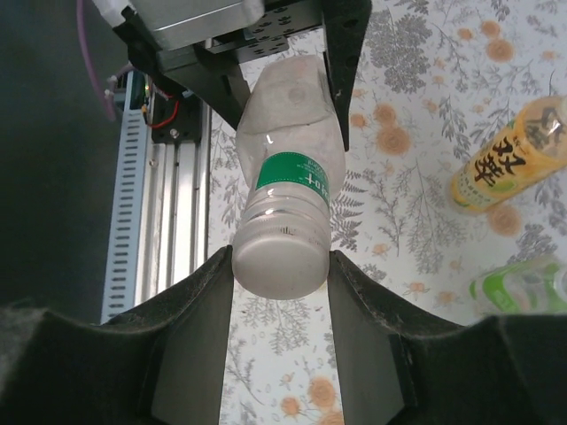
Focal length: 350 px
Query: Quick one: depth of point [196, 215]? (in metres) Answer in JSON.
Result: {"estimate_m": 0.466}
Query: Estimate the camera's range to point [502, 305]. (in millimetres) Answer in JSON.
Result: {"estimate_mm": 338}
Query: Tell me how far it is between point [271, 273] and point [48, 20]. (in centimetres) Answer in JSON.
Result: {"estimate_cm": 68.3}
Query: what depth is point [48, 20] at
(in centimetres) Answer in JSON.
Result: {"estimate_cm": 57.9}
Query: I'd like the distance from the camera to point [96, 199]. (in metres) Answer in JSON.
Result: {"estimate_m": 0.481}
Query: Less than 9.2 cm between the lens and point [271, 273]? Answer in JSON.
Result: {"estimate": false}
